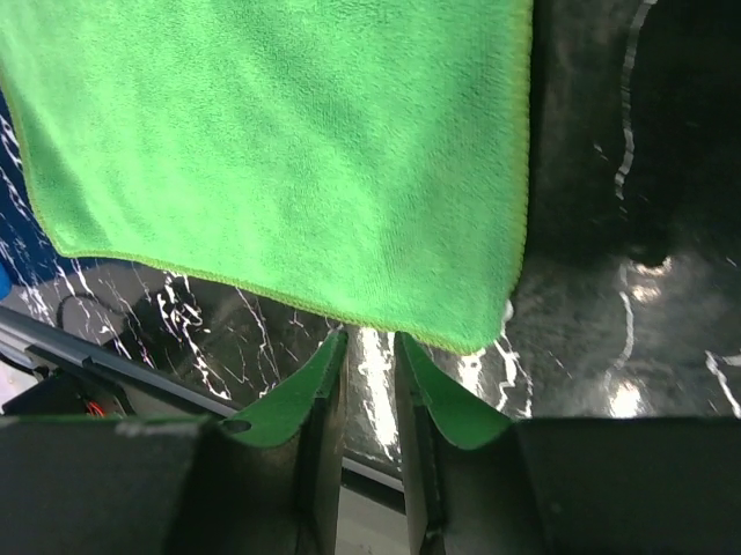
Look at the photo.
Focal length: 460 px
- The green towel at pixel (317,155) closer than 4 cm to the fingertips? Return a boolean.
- false
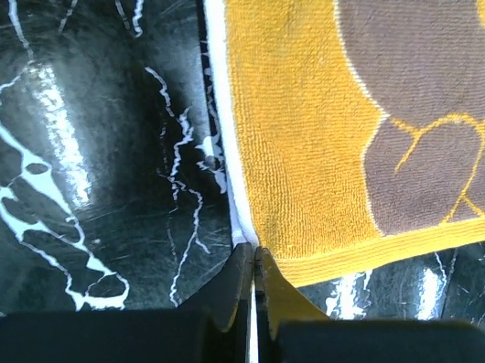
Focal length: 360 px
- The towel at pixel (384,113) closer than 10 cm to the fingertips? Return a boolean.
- true
